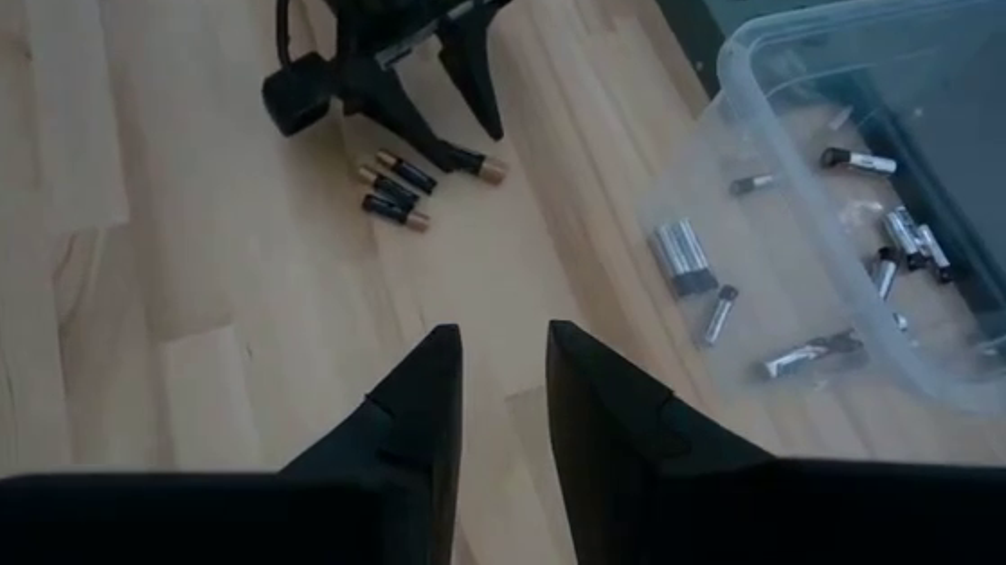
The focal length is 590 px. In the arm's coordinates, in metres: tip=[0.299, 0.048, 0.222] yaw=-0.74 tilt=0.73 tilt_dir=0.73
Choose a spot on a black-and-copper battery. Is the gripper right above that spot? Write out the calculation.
Black-and-copper battery: at (870, 162)
Where the gripper would land: (418, 427)
Error right in the picture: about 0.328 m
Error up in the picture: about 0.186 m
Picture right, in the arm's axes = (cos(yaw), sin(yaw)) = (cos(-0.74), sin(-0.74)) = (0.738, -0.674)
Picture up, in the arm's axes = (-sin(yaw), cos(yaw)) = (0.674, 0.738)
Move = error right * picture right + error up * picture up = 0.328 * (0.738, -0.674) + 0.186 * (0.674, 0.738) = (0.367, -0.084) m
Target = tip + move = (0.299, 0.048) + (0.367, -0.084) = (0.666, -0.036) m
Distance to move = sqrt(0.367^2 + (-0.084)^2) = 0.376 m
Lined up (within 0.02 m)? 0.376 >= 0.02, so no
